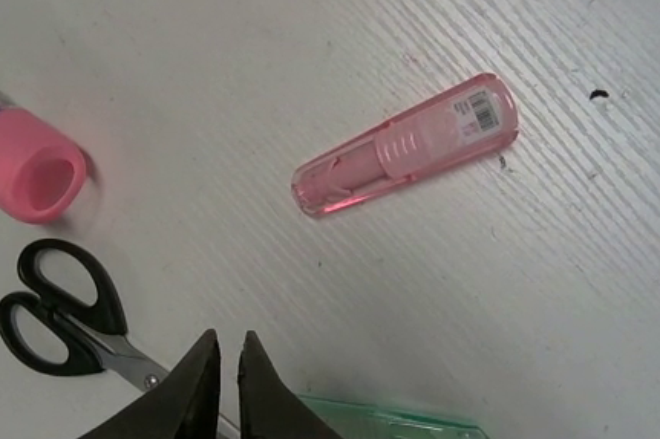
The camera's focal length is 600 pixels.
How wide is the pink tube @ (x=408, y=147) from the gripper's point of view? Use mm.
26 mm
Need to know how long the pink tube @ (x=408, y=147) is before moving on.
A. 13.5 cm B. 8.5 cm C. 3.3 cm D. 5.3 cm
B.
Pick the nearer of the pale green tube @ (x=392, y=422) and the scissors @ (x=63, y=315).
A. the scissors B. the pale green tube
B.
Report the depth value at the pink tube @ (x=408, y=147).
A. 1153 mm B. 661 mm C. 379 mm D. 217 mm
D.
